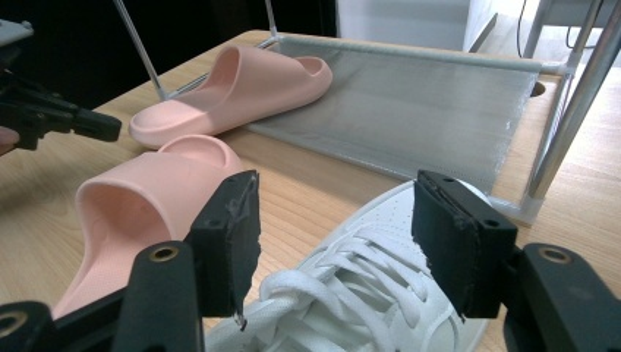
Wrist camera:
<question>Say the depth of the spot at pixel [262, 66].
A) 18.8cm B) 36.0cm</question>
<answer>B)</answer>
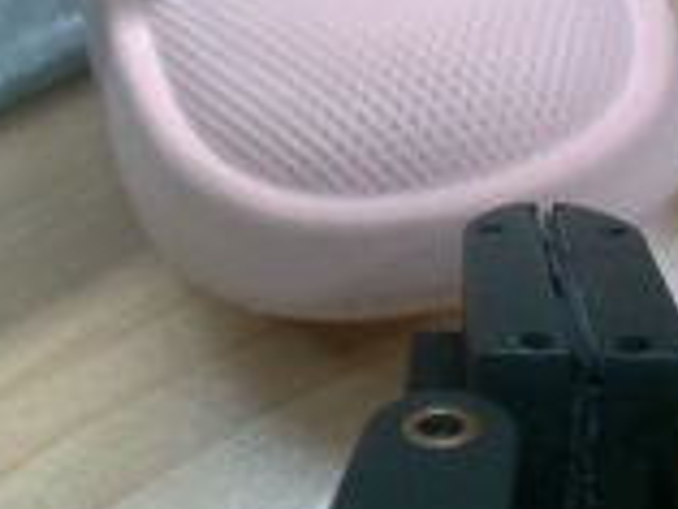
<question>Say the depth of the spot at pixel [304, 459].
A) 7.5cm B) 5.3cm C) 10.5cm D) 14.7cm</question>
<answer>D)</answer>
